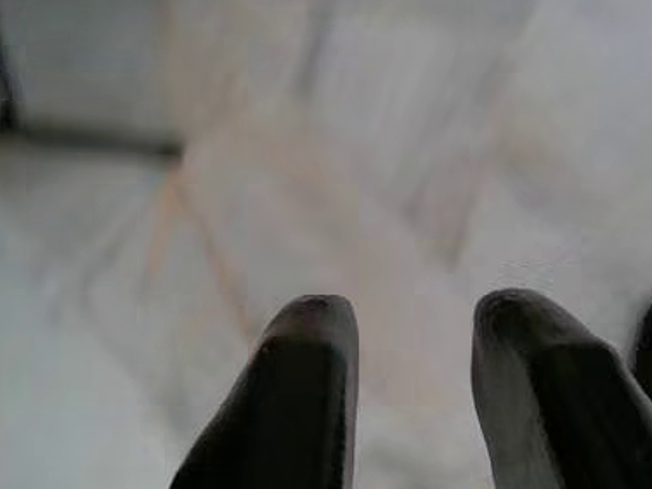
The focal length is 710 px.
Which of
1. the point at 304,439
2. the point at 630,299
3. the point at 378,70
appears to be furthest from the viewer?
the point at 378,70

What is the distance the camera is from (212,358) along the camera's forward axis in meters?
0.74

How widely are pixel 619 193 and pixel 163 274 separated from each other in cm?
48.0

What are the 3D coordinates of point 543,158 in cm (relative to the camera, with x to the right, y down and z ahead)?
(19.7, -7.8, 62.3)

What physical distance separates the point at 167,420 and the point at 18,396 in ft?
0.68

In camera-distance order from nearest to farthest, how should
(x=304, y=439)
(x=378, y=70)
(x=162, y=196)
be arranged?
(x=304, y=439) < (x=378, y=70) < (x=162, y=196)

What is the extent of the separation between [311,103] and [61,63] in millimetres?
348

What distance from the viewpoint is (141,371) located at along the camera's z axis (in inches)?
31.10

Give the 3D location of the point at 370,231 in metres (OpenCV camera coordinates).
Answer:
(0.043, -0.013, 0.674)

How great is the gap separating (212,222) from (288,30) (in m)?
0.22

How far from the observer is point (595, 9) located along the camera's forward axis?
2.016 feet

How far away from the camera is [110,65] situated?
2.777ft

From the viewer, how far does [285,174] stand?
28.27 inches

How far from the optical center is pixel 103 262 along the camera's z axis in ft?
2.69

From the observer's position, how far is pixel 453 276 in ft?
2.11

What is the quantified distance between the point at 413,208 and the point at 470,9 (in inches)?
7.63

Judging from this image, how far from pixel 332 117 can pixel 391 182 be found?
3.65 inches

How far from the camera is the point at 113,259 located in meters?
0.81

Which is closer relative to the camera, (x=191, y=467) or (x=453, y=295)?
(x=191, y=467)

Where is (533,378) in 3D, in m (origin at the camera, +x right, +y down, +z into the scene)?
(0.022, 0.014, 0.072)

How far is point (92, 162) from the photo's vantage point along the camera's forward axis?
32.96 inches

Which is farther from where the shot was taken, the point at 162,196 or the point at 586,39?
the point at 162,196

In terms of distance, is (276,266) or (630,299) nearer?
(630,299)
